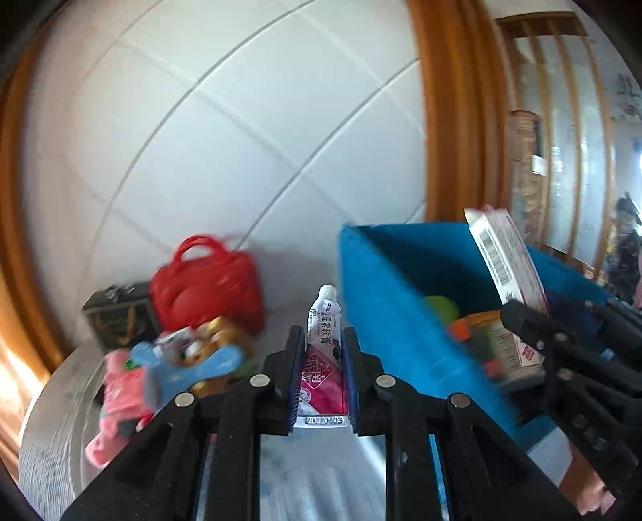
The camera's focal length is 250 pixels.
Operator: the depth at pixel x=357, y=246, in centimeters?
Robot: 45.5
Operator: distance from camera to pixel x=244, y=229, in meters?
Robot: 0.688
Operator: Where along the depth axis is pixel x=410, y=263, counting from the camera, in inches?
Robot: 25.5
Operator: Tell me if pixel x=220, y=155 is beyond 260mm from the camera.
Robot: Yes
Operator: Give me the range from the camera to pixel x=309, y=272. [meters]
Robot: 0.808
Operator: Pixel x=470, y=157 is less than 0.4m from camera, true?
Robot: No
